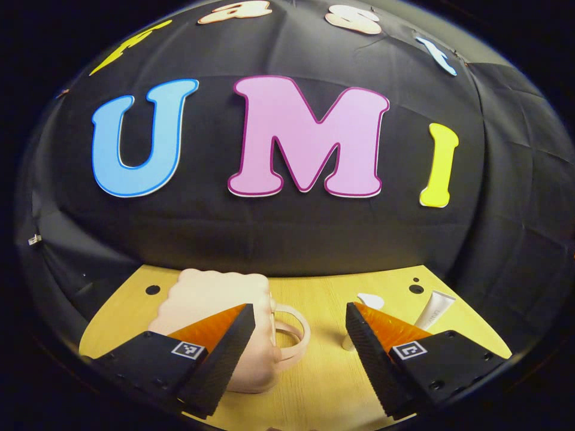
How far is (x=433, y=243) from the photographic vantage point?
1.837 ft

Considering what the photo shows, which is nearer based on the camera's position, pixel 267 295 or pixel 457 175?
pixel 267 295

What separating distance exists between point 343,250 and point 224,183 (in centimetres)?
37.3

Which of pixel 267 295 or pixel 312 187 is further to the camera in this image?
pixel 312 187

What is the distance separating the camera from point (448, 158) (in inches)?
16.67

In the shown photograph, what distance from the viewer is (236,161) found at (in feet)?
1.259

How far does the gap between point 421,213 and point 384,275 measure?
0.281 meters

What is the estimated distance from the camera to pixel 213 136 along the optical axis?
356 millimetres

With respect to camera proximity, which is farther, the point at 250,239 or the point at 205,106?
the point at 250,239

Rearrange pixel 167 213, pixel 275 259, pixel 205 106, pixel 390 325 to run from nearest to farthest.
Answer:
pixel 390 325, pixel 205 106, pixel 167 213, pixel 275 259

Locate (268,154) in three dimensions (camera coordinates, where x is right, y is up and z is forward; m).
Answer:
(-0.041, 0.144, 0.383)

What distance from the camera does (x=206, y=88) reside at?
307 mm

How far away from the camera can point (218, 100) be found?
32.4 centimetres

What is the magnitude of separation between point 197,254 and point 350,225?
42.9 cm

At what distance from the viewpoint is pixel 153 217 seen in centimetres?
41.1

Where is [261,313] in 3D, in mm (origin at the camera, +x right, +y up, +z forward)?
(-49, -192, 293)

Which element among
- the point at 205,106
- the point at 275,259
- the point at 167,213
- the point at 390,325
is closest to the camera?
the point at 390,325

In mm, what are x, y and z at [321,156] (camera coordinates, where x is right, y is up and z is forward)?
(71, 145, 396)

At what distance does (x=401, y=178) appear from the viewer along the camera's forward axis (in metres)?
0.437

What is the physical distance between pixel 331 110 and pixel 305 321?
0.498m

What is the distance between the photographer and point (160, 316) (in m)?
0.231

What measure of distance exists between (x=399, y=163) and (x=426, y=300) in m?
0.481

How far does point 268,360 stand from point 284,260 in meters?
0.343
